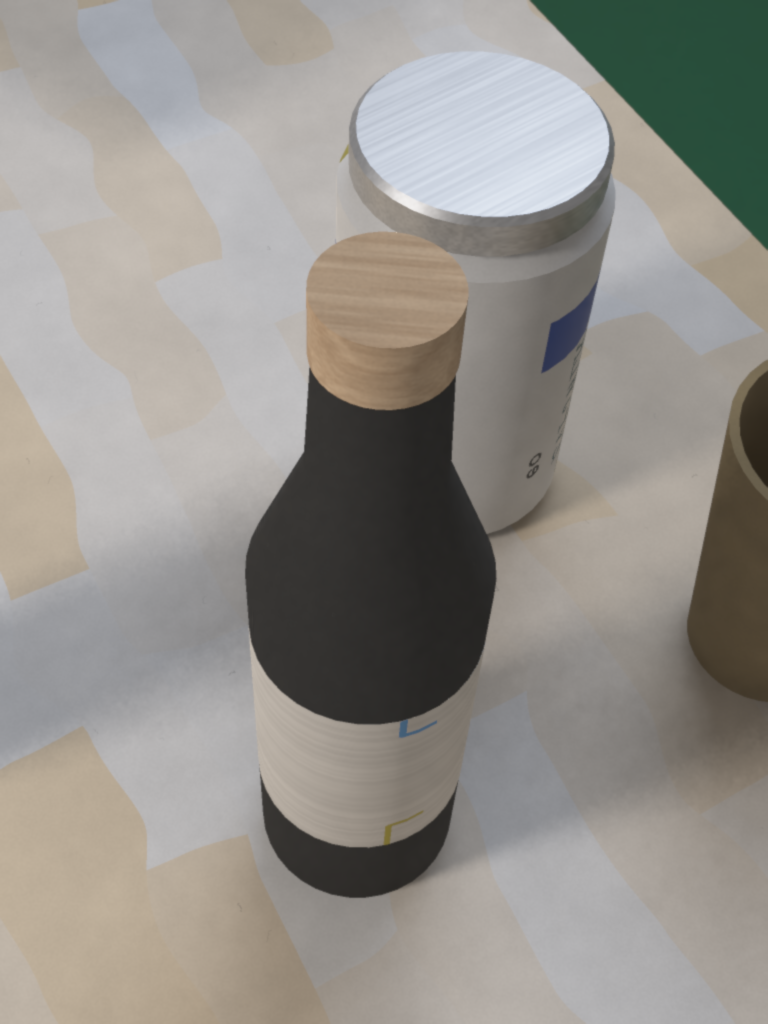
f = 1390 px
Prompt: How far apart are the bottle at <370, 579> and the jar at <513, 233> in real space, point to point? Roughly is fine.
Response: 5 inches

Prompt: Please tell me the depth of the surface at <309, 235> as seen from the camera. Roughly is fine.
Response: 23 inches

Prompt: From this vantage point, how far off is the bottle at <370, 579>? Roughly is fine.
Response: 12 inches

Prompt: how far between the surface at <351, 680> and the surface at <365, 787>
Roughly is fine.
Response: 2 inches

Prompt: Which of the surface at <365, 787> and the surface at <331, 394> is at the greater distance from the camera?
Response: The surface at <365, 787>

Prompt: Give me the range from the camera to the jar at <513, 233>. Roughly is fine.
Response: 15 inches

